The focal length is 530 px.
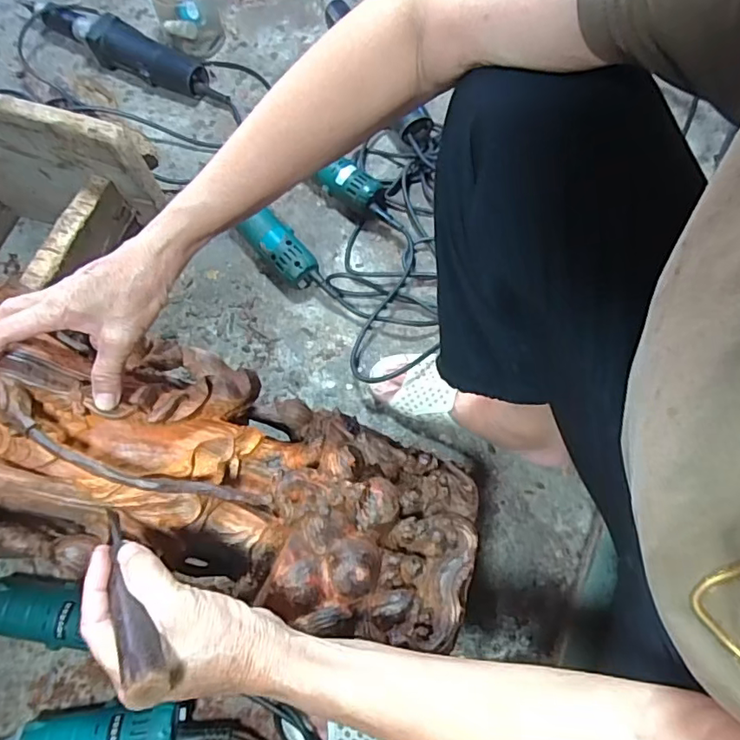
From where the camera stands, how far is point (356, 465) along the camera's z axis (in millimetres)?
436

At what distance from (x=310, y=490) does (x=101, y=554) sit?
142 millimetres

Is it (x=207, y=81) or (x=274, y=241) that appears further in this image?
(x=207, y=81)

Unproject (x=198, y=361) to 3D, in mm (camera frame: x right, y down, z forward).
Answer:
(-159, -8, 486)

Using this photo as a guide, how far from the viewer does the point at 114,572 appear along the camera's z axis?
34.1 cm

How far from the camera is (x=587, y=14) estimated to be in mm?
218

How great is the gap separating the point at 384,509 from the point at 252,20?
0.910 meters

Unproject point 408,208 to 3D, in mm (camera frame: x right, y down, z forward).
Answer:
(55, -237, 765)

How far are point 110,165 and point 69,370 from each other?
0.274 m

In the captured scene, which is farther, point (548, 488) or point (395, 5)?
point (548, 488)

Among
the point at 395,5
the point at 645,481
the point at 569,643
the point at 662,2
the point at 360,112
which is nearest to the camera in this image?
the point at 662,2

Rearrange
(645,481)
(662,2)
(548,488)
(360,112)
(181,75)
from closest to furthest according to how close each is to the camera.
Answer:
(662,2)
(645,481)
(360,112)
(548,488)
(181,75)

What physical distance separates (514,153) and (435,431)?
0.422m

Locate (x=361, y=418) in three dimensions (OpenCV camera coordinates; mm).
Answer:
(-11, 60, 661)

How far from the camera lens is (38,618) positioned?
533 millimetres

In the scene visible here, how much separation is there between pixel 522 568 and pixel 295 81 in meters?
0.528

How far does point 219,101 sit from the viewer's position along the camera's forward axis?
840 millimetres

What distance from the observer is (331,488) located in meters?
0.407

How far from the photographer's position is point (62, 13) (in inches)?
33.86

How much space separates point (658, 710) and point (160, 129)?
0.894 metres

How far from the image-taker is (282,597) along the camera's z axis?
0.391 meters

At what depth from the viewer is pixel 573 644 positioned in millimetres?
496
